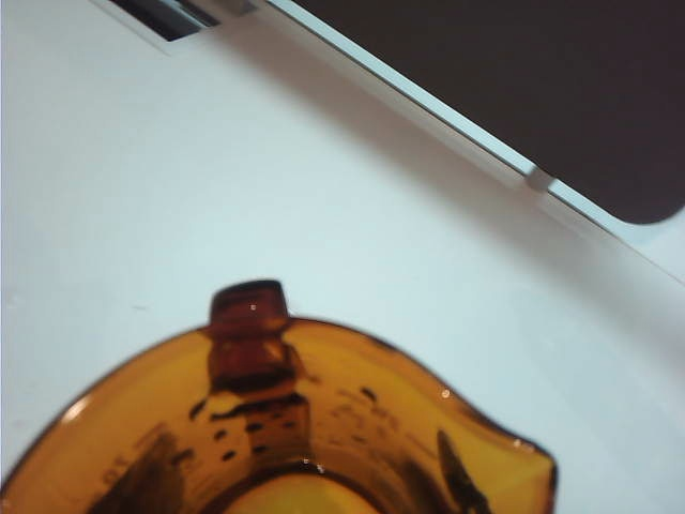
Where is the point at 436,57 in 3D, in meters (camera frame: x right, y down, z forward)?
(0.076, -0.173, 0.426)

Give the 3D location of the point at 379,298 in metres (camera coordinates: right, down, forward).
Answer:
(0.020, 0.028, 0.321)

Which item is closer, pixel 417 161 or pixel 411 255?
pixel 411 255

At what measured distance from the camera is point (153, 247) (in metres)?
0.29

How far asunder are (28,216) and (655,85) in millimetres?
419

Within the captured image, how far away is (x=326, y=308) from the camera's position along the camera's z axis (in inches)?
11.91

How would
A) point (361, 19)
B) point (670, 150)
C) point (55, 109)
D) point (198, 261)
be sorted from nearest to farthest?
point (198, 261) < point (55, 109) < point (670, 150) < point (361, 19)

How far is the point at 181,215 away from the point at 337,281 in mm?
108

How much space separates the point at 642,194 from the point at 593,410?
0.618 feet

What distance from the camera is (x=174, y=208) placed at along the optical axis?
1.024 ft

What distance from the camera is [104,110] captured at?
344 millimetres

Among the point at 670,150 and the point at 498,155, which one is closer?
the point at 670,150

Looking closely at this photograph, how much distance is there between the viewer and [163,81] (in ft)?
1.25

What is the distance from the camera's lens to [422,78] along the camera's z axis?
0.45 metres

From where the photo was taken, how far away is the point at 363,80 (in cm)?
47.5

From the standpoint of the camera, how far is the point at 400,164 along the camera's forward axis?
416mm

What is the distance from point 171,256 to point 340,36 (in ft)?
1.03

